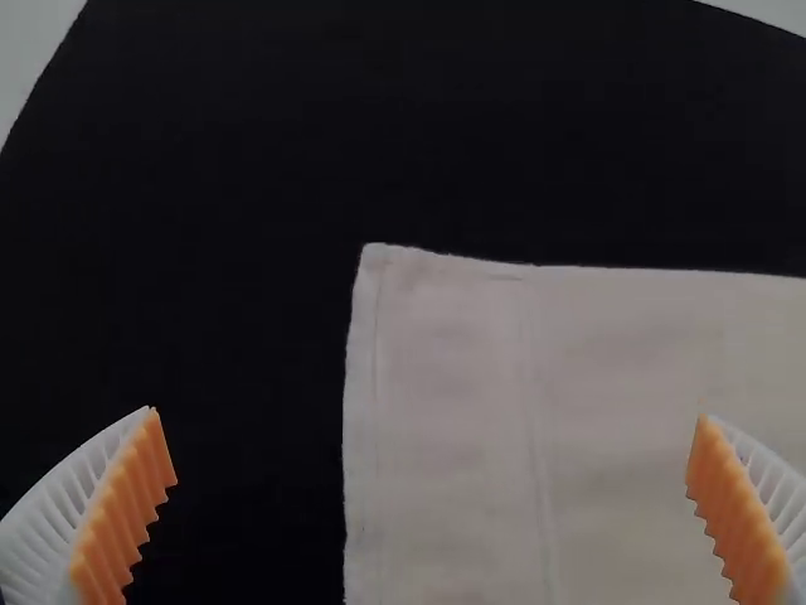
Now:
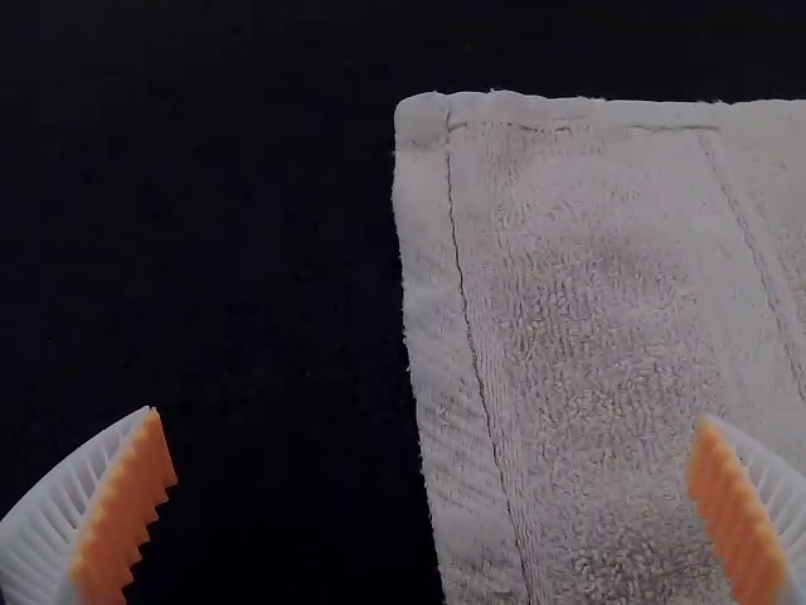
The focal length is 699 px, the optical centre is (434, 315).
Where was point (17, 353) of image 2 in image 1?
[157, 325]
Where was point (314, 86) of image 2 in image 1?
[321, 228]
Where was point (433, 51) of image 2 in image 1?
[383, 220]
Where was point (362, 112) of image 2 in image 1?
[342, 248]
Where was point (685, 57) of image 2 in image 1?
[519, 241]
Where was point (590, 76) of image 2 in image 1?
[459, 247]
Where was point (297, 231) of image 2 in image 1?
[304, 300]
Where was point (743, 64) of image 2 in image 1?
[555, 247]
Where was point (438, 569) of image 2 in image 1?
[340, 446]
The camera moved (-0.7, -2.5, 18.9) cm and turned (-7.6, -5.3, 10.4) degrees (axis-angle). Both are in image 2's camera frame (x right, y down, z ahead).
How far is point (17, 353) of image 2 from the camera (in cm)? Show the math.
Same point in image 1: (157, 325)
Lens distortion: too large to triangulate
Depth ~ 13.7 cm
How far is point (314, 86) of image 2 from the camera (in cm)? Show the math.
Same point in image 1: (321, 228)
Lens distortion: too large to triangulate
Depth ~ 17.6 cm
